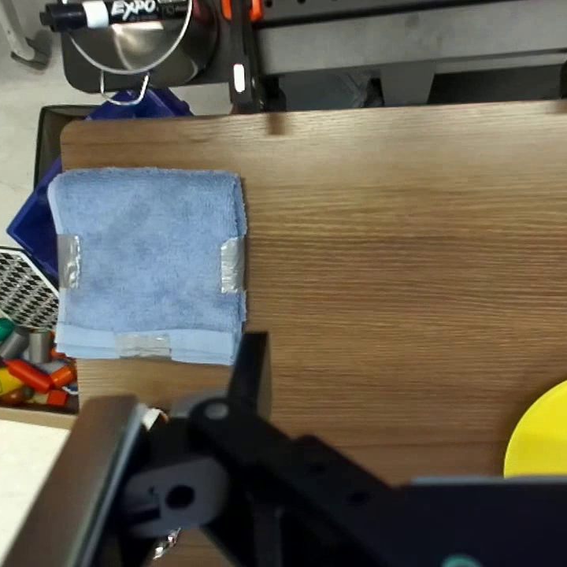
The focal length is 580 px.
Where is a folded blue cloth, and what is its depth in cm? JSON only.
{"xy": [148, 260], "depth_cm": 48.8}
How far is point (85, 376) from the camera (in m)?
0.542
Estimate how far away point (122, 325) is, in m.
0.504
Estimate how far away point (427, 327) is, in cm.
49.2
